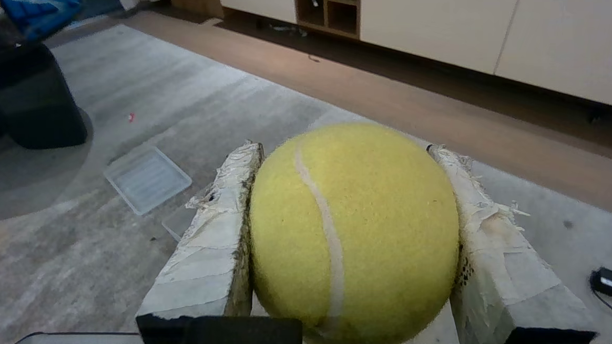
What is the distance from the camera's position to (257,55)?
1.726m

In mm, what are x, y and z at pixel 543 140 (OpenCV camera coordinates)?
(804, -107, 1114)

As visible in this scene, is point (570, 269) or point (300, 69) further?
point (300, 69)

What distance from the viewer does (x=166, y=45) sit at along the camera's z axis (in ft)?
6.209

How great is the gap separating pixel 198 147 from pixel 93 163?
35.6cm

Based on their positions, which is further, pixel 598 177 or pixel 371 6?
pixel 371 6

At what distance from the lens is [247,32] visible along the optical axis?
6.462 ft

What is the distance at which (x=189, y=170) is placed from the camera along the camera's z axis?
1.111 m

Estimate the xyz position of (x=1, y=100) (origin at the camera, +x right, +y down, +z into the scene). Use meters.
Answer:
(-0.963, -0.226, 1.090)

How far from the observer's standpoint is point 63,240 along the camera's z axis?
0.937 m

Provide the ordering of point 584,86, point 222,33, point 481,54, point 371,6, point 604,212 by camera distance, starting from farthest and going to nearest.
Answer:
point 222,33, point 371,6, point 481,54, point 584,86, point 604,212

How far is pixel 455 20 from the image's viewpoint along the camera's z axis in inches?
47.57

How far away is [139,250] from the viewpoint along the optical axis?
895 mm

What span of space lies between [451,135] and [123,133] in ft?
3.946

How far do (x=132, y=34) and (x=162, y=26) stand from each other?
0.183 meters

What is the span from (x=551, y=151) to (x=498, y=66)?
1.181ft

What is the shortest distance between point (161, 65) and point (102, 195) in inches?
35.56

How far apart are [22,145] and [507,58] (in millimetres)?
1769

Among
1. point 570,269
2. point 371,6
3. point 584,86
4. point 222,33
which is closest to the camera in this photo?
point 570,269

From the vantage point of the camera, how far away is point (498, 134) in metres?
1.151

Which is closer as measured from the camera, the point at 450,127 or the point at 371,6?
the point at 450,127

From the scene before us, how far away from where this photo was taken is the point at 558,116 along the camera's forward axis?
1202 millimetres

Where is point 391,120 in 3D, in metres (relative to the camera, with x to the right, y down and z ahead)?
(0.317, -0.190, 1.246)
